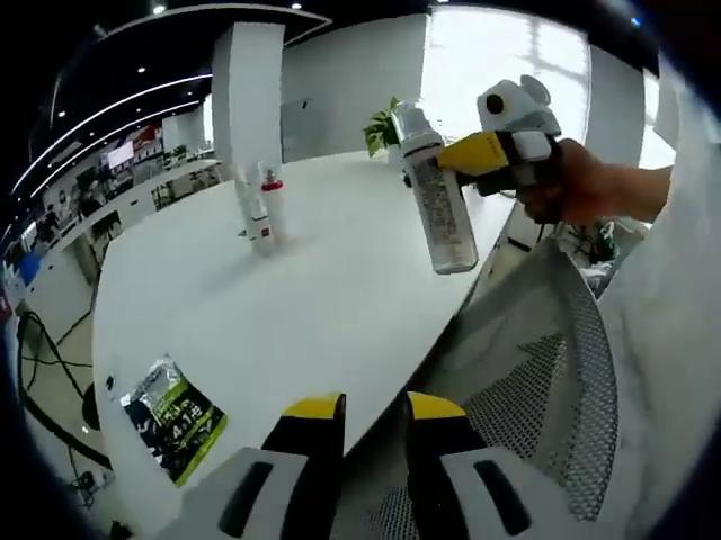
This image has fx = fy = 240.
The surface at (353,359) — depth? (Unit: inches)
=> 10.4 in
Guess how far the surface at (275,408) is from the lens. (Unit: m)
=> 0.206 m
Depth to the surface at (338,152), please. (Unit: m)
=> 2.809 m
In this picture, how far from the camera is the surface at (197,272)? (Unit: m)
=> 0.371 m
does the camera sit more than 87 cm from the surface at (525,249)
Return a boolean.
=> true
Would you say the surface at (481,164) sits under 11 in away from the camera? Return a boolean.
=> true
